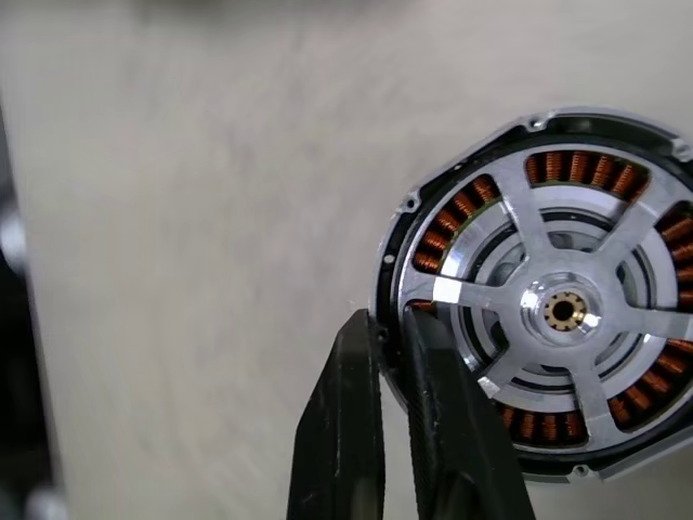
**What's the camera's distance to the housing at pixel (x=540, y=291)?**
3.5 inches, roughly.

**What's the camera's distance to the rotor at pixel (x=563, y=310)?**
3.5 inches, roughly.

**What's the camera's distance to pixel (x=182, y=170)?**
7.4 inches, roughly.

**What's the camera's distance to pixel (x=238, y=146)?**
7.1 inches, roughly.

